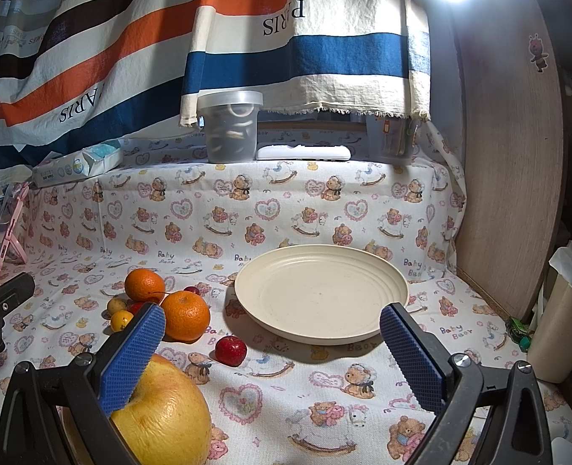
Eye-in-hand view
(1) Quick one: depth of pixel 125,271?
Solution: 13.5 inches.
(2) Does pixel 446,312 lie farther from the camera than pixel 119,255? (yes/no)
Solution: No.
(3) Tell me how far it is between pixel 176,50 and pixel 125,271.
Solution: 14.7 inches.
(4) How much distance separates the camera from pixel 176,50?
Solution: 12.7 inches.
